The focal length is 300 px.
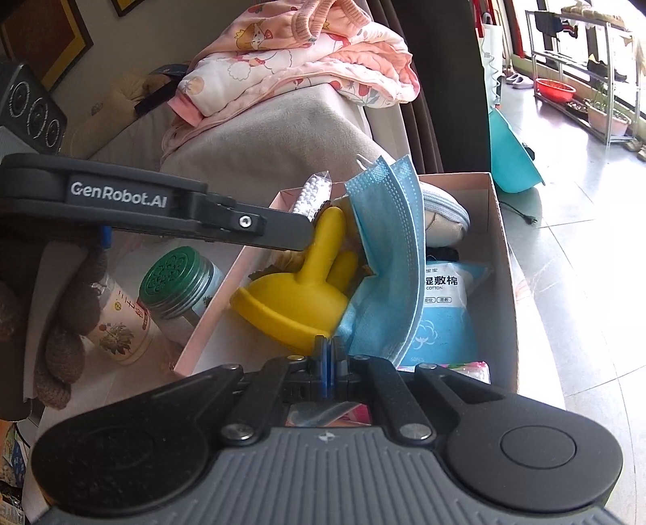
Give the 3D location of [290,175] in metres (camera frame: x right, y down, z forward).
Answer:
(-0.041, -0.108, 0.324)

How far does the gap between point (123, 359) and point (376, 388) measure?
32.1 centimetres

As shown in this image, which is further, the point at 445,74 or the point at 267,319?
the point at 445,74

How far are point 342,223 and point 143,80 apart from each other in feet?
3.946

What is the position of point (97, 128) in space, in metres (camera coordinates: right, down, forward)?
(-0.937, -0.590, 0.858)

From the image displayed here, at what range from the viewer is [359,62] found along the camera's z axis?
41.0 centimetres

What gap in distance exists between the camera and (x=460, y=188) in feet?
0.706

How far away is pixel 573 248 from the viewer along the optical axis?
0.762 meters

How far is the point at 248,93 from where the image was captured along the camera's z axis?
0.309 metres

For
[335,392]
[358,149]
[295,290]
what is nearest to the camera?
[335,392]

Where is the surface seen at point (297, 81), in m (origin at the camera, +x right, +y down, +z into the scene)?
(-0.035, -0.233, 0.313)

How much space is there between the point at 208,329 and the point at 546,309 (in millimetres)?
856

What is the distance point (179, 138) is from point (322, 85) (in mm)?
199

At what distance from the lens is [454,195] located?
0.220 meters

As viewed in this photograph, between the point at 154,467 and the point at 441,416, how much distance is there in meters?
0.066

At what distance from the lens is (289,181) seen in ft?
1.090

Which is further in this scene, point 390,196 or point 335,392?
point 390,196

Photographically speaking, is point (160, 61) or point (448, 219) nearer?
point (448, 219)

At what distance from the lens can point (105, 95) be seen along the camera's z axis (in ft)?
3.035

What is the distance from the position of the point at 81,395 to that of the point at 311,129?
0.436 metres

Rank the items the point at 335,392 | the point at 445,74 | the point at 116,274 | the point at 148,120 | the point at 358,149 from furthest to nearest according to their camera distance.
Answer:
the point at 148,120, the point at 445,74, the point at 116,274, the point at 358,149, the point at 335,392

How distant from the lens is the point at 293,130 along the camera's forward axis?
11.21 inches

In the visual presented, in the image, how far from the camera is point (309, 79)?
314mm
